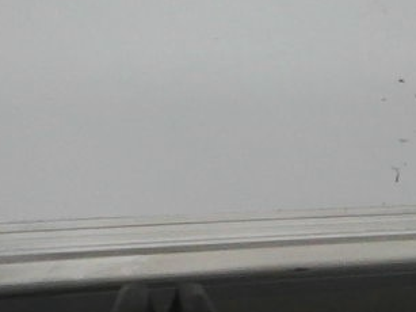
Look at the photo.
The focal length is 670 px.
Camera distance of the surface at (x=47, y=47)?
A) 14.1 centimetres
B) 19.8 centimetres
Answer:
B)
Guess how far the rail near (x=165, y=253) is from the lens.
A) 13.1 centimetres
B) 19.8 centimetres
Answer:
B)
Can you see whether the surface at (x=11, y=15) or the surface at (x=396, y=53) is farther from the camera?
A) the surface at (x=396, y=53)
B) the surface at (x=11, y=15)
Answer:
A)
What depth would a depth sensor at the camera report for the surface at (x=409, y=118)?
A) 23.2 centimetres
B) 42.9 centimetres
Answer:
A)
depth from camera for the surface at (x=135, y=157)
A) 12.6 centimetres
B) 20.3 centimetres
Answer:
B)
What distance separates the rail near (x=165, y=253) from the surface at (x=32, y=150)?
A) 2.8 centimetres
B) 8.7 centimetres
C) 5.0 centimetres
Answer:
C)
